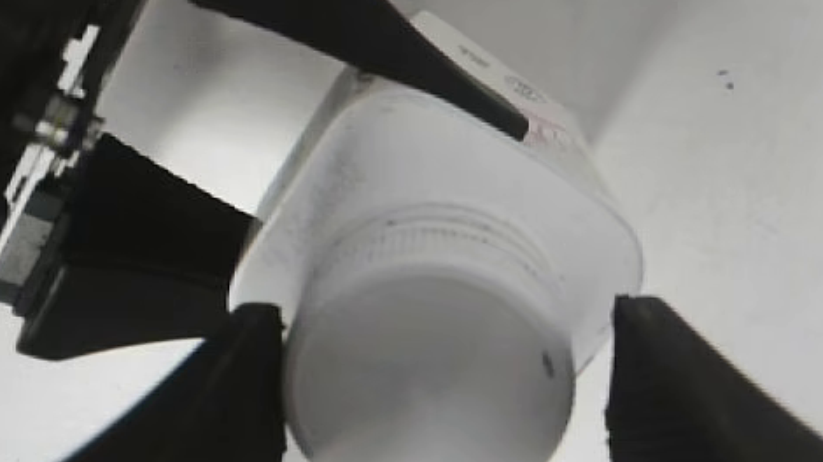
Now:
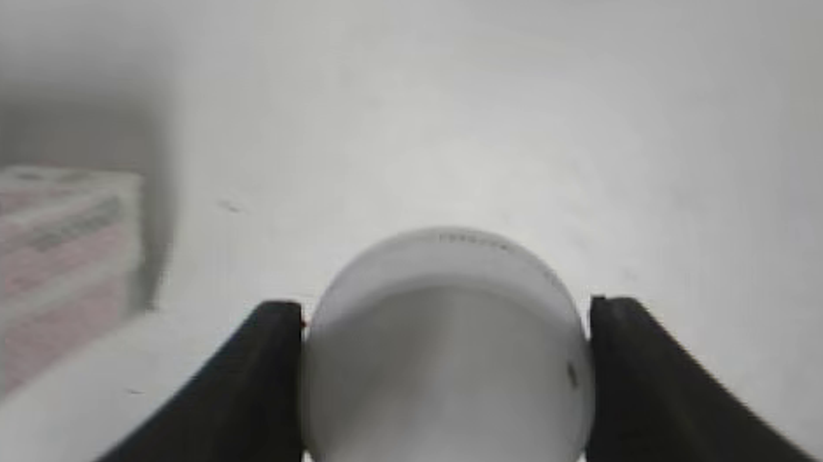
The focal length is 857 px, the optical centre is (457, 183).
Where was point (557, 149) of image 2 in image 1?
out of view
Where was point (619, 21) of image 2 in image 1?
out of view
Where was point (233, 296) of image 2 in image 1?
[698, 202]
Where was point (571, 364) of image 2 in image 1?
moved
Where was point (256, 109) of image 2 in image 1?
out of view
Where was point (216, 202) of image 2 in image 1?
[742, 83]
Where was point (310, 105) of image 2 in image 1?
out of view
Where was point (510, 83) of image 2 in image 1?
out of view
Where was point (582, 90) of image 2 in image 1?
out of view
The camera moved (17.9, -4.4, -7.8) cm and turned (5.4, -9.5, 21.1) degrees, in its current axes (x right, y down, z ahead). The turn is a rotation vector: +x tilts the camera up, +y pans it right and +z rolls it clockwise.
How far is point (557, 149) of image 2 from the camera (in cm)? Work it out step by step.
Match in image 1: out of view, so can't triangulate
Depth ≈ 27.2 cm
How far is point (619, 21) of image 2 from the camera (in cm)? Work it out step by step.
Match in image 1: out of view, so can't triangulate
Depth ≈ 26.2 cm
